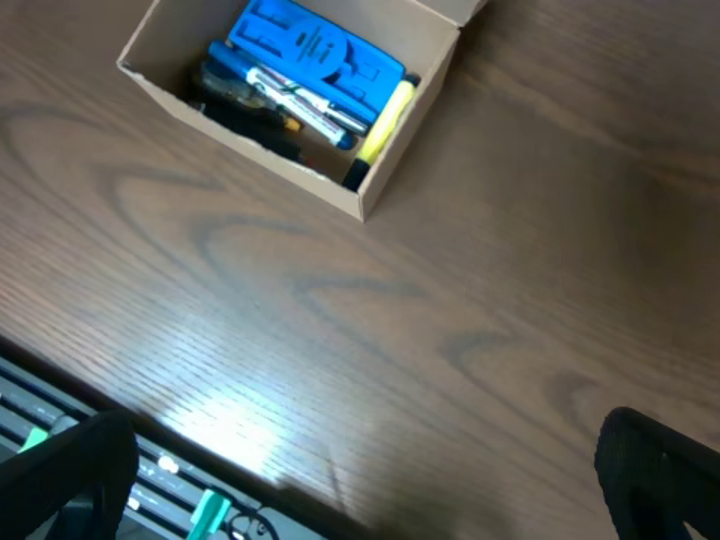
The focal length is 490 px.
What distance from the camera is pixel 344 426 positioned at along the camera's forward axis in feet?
1.320

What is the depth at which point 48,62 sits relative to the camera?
43.0 cm

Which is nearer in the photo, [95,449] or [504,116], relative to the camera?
[95,449]

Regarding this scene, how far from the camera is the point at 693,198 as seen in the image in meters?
0.409

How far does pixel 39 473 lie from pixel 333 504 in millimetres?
368

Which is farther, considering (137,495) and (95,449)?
(137,495)

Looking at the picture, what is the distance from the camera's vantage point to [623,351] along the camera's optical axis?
0.401 m

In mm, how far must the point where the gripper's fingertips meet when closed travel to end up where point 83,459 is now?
48

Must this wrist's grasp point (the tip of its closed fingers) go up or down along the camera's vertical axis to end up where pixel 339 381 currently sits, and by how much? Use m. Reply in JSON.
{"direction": "down", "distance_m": 0.058}

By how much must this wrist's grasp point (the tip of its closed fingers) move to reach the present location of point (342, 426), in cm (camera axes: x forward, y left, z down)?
(30.8, 1.4, 9.5)

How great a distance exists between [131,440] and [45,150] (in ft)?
1.395

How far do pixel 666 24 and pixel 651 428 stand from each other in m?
0.471

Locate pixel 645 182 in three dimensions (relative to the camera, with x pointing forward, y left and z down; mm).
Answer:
(411, -244, -75)

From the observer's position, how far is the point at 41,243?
41.9cm

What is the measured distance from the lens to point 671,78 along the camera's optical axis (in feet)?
1.368

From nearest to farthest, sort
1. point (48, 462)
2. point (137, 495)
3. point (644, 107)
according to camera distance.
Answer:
1. point (48, 462)
2. point (137, 495)
3. point (644, 107)

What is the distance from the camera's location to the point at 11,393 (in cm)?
39.2

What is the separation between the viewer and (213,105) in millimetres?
391

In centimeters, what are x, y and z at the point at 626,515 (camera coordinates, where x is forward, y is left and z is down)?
(8.4, -4.7, 4.3)

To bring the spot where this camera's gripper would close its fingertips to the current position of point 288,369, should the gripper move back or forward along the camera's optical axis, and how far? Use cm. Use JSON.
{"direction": "forward", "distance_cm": 31.2}

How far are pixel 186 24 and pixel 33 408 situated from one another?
12.85 inches

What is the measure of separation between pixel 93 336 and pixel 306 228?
0.203 m

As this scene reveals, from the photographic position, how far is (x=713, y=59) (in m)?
0.417

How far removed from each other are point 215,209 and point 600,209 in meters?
0.329

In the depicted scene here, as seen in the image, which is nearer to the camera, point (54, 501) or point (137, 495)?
point (54, 501)

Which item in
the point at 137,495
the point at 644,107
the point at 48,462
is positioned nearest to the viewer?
the point at 48,462

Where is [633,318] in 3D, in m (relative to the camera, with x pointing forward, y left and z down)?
(0.403, -0.229, 0.041)
